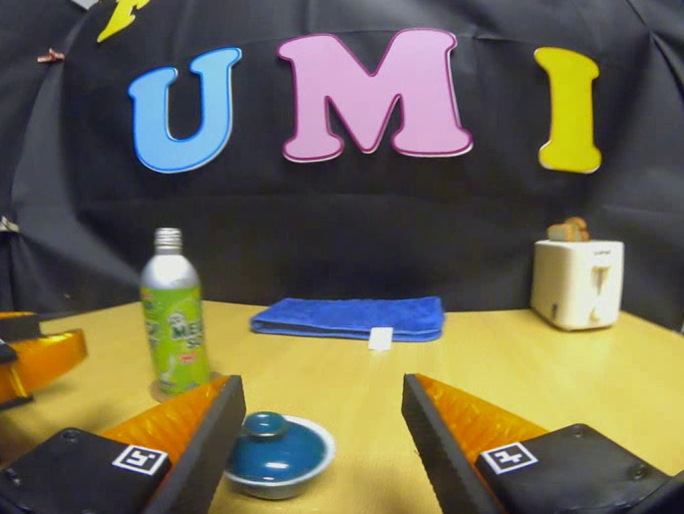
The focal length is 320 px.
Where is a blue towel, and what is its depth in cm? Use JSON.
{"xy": [305, 317], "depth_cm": 61.6}
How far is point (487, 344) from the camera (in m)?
0.45
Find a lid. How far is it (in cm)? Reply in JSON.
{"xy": [278, 452], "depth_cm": 13.5}
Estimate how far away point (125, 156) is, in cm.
72.3
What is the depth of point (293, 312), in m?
0.66
